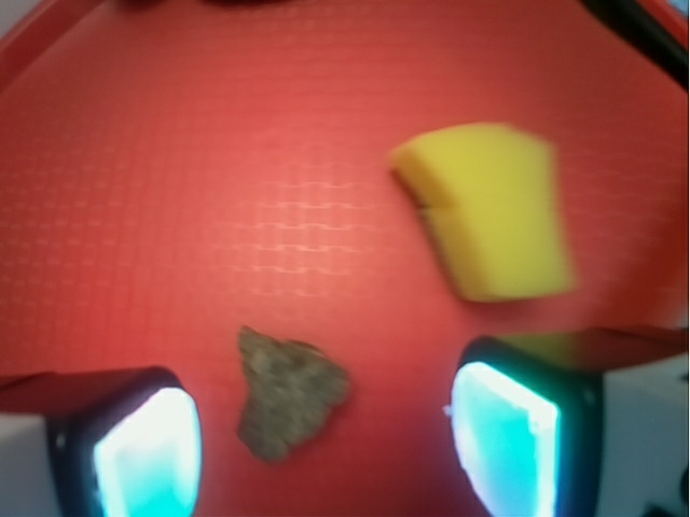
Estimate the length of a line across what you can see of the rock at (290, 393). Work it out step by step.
Real span ≈ 2.9 cm
Edge pixels: (246, 394), (348, 393)
Span in pixels = √((348 - 246)² + (394 - 393)²) = 102 px
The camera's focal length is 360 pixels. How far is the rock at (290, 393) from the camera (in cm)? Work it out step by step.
Distance = focal length · real span / span in pixels = 360 · 2.9 / 102 = 10.2 cm
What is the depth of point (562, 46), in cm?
14.3
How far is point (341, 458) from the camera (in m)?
0.119
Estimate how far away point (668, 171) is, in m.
0.129
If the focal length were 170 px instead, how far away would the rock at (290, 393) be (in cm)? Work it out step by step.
Distance = focal length · real span / span in pixels = 170 · 2.9 / 102 = 4.8 cm
